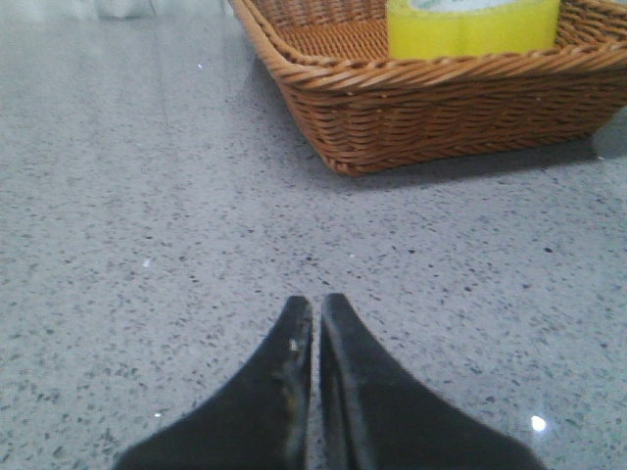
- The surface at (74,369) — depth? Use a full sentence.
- The depth of the surface at (74,369) is 16 centimetres.
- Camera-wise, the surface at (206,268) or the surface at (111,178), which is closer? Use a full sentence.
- Of the surface at (206,268) and the surface at (111,178), the lower depth value goes to the surface at (206,268).
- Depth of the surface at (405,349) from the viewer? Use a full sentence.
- The surface at (405,349) sits 17 centimetres from the camera.
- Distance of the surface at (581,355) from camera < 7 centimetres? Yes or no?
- no
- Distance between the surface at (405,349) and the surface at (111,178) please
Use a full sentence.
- The distance separating the surface at (405,349) and the surface at (111,178) is roughly 18 centimetres.
